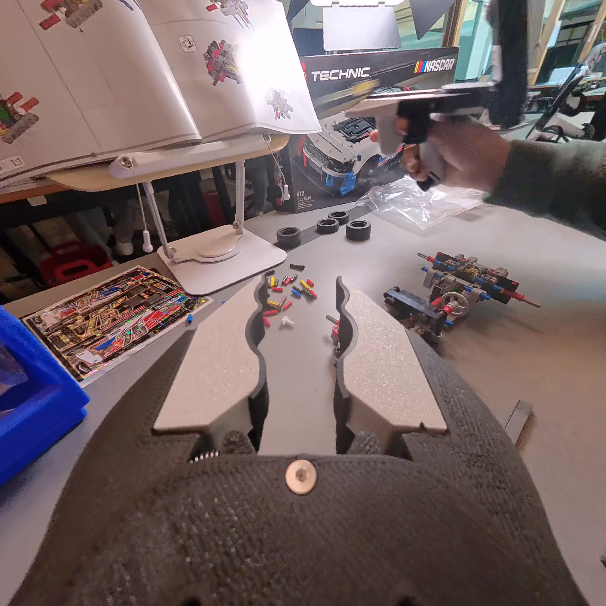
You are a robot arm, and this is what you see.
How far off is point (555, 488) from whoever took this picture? 15.7 cm.
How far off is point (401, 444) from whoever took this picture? 6.2 cm.
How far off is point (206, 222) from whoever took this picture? 192.5 cm.
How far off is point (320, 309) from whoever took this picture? 31.2 cm.
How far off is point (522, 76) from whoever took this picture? 26.1 cm.
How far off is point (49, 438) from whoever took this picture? 19.3 cm.
